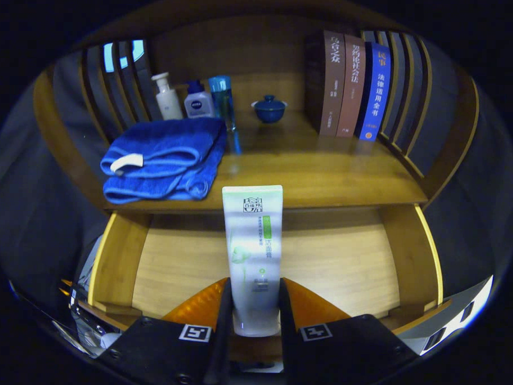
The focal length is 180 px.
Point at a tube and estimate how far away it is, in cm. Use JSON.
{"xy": [252, 242], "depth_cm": 12.4}
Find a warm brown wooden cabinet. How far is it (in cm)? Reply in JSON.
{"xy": [314, 164], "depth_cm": 26.3}
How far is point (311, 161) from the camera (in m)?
0.268
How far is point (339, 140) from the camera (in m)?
0.309
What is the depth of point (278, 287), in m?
0.124
